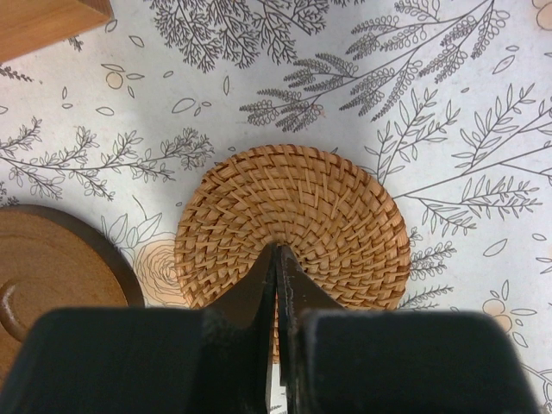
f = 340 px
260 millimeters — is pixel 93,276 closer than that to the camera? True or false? True
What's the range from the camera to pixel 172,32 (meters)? Roughly 0.138 meters
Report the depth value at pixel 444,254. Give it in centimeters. Roughly 15.1 centimeters
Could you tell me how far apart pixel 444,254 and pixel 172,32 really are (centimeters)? Roughly 15.1 centimeters
